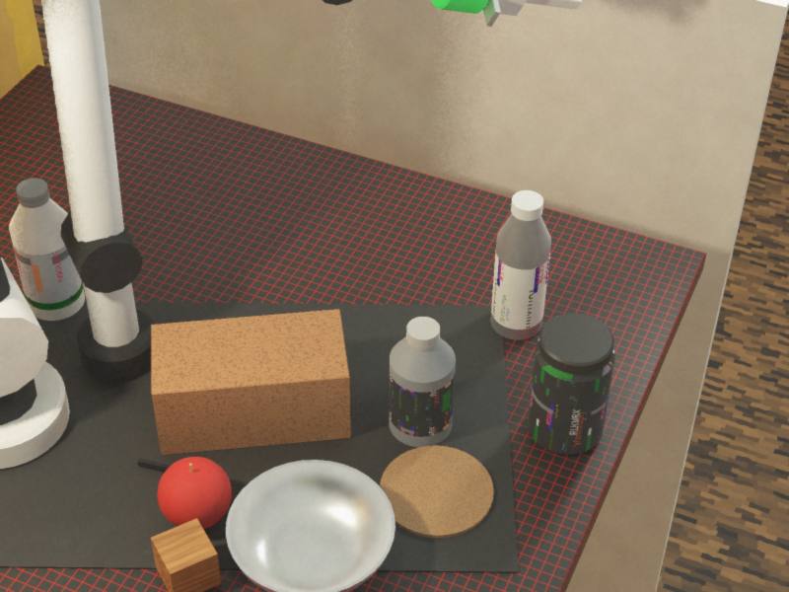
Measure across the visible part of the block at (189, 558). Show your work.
Physical size ≈ 5.3 cm
Edge pixels: (159, 572), (214, 548)
Size in pixels = √((214 - 159)² + (572 - 548)²) = 60 px
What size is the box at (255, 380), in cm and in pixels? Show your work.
Physical size ≈ 17.8 cm
Edge pixels: (152, 390), (348, 372)
Size in pixels = √((348 - 152)² + (390 - 372)²) = 197 px
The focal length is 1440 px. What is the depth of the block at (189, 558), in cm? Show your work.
Distance from the camera = focal length · physical size / size in pixels = 1440 · 5.3 / 60 = 127.2 cm
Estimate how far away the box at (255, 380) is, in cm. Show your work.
Distance from the camera = focal length · physical size / size in pixels = 1440 · 17.8 / 197 = 130.1 cm
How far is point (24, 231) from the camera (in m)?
1.41
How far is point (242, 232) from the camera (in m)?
1.59
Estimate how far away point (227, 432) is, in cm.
134.2
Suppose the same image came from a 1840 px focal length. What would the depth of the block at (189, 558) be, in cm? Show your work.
Distance from the camera = focal length · physical size / size in pixels = 1840 · 5.3 / 60 = 162.5 cm
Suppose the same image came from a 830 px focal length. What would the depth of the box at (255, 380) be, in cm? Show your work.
Distance from the camera = focal length · physical size / size in pixels = 830 · 17.8 / 197 = 75.0 cm
